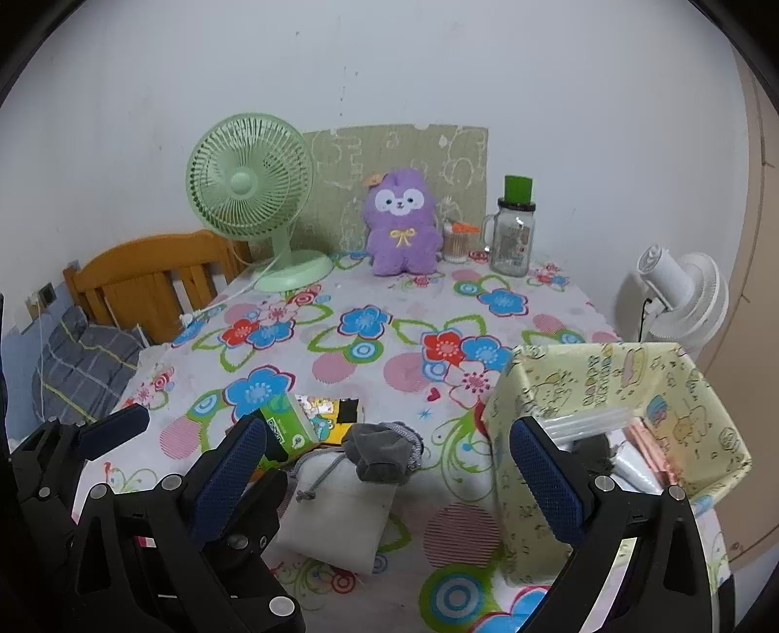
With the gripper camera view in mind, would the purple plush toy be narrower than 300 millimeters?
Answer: Yes
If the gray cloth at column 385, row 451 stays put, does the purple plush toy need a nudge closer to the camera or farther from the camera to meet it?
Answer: closer
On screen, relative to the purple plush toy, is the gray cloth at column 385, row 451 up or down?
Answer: down
